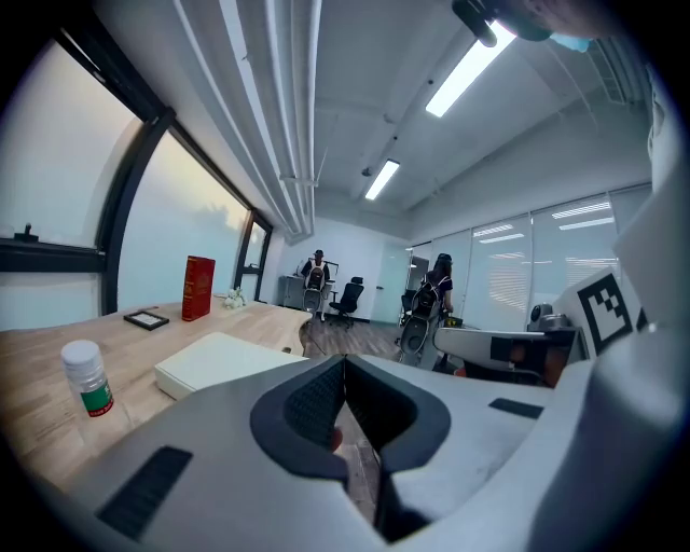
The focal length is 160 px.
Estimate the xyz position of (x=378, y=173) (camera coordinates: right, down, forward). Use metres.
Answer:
(0.556, -1.609, 2.285)

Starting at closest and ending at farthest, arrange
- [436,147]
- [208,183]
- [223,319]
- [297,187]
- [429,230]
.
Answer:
[223,319], [208,183], [297,187], [436,147], [429,230]

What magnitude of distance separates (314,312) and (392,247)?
101.00 inches

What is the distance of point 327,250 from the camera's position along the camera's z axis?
3.887 m

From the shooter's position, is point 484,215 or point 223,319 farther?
point 484,215

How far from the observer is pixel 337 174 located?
10.160 feet

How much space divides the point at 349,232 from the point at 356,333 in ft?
7.821

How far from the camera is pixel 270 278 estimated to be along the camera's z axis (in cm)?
292.5

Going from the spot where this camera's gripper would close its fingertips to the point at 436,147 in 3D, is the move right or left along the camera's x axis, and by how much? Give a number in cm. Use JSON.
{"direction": "right", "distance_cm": 144.6}

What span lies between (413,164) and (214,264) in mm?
3268

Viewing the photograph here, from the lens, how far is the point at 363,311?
3979 millimetres

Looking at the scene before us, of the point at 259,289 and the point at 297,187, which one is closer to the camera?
the point at 297,187

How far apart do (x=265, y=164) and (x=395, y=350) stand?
321.3 centimetres

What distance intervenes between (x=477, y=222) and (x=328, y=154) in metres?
2.799

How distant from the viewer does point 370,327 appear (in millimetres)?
3854

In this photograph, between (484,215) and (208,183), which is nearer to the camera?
(208,183)

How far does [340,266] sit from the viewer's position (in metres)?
3.921

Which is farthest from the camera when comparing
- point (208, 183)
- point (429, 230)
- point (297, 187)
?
point (429, 230)

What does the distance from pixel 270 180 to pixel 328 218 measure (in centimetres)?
236.0

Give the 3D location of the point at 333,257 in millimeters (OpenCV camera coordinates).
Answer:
(-235, -446, 3904)

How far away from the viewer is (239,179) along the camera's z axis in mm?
1248

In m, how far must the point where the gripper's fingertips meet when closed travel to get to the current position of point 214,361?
0.373

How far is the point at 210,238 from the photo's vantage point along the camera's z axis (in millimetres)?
1329

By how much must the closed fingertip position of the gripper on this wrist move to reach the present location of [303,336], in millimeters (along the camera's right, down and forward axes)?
(-656, 944, 2413)

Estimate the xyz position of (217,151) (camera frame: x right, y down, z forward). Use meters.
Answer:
(-0.920, -0.908, 0.840)

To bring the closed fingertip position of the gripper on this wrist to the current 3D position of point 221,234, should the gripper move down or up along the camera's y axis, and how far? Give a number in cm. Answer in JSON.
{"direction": "up", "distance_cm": 49.9}

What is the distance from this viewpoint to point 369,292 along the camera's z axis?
400.1 centimetres
